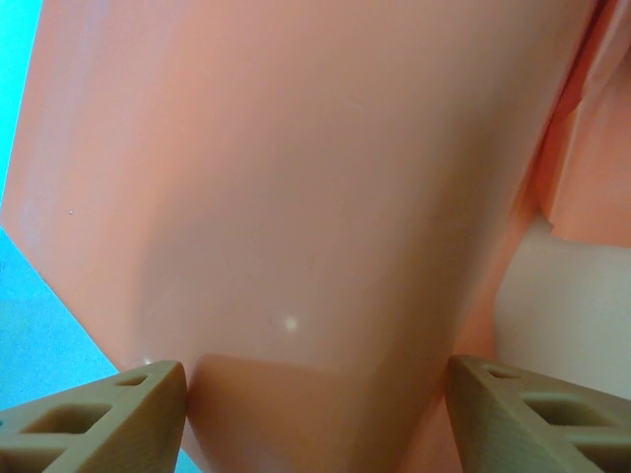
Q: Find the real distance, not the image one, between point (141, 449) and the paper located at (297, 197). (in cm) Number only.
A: 5.7
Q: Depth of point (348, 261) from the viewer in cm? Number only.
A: 7.8
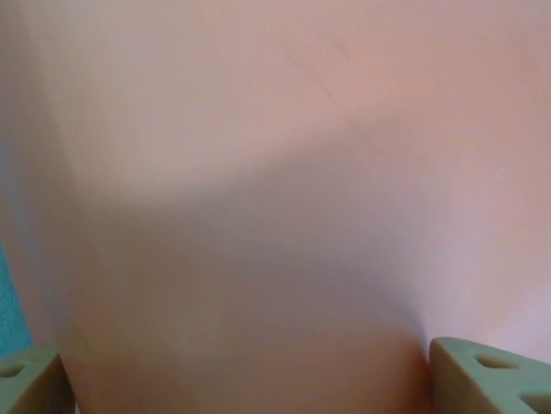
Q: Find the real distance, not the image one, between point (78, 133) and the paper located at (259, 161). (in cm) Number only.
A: 2.8
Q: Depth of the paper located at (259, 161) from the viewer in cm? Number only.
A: 7.9
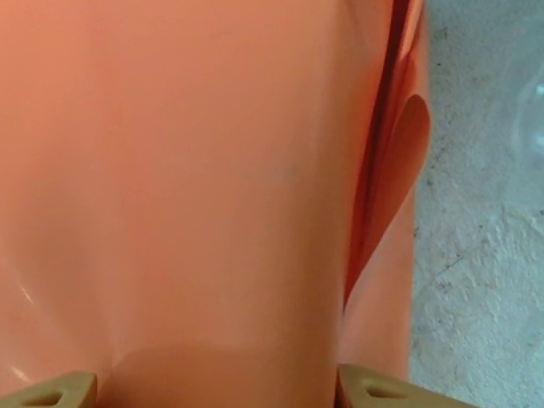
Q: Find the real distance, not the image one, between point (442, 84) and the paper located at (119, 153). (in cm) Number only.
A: 9.2
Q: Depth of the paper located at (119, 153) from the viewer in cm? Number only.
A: 8.6
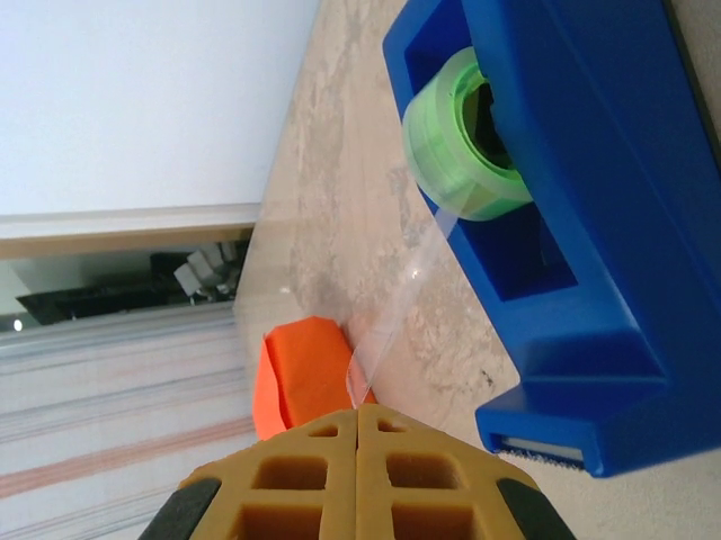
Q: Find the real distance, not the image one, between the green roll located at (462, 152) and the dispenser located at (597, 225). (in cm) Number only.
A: 3.7
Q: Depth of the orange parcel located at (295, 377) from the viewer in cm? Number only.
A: 34.5
